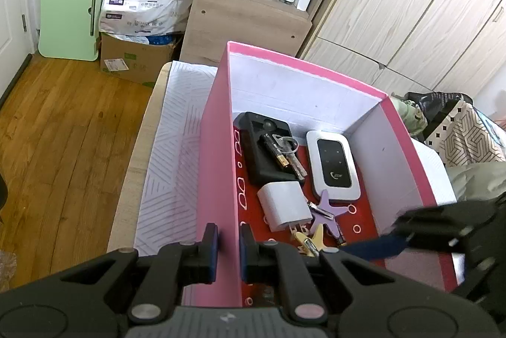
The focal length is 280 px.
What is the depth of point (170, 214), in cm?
25.1
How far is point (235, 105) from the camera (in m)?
0.311
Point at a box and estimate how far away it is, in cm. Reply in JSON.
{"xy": [133, 61], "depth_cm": 120.9}
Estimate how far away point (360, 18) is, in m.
0.866
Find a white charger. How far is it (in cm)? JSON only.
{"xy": [283, 201], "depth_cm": 25.5}
